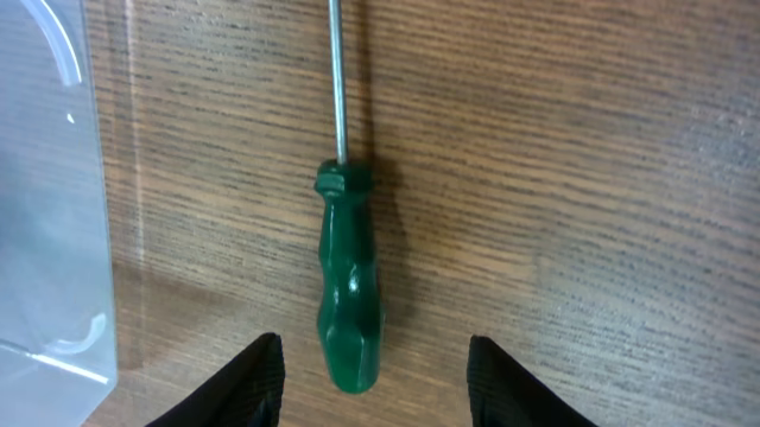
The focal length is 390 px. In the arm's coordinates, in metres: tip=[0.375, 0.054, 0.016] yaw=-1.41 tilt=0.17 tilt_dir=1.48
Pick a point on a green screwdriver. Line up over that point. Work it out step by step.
Green screwdriver: at (352, 312)
Spot straight below the gripper: (385, 313)
Gap right in the picture: about -0.009 m
Gap up in the picture: about 0.002 m
Picture right, in the arm's axes = (cos(yaw), sin(yaw)) = (cos(-1.41), sin(-1.41)) = (0.160, -0.987)
Picture up, in the arm's axes = (-sin(yaw), cos(yaw)) = (0.987, 0.160)
Move = gap right * picture right + gap up * picture up = -0.009 * (0.160, -0.987) + 0.002 * (0.987, 0.160) = (0.001, 0.009) m
Target = tip + move = (0.375, 0.054) + (0.001, 0.009) = (0.376, 0.063) m
Length of the move = sqrt(0.001^2 + 0.009^2) = 0.009 m
Lined up already (within 0.02 m)? 0.009 < 0.02, so yes
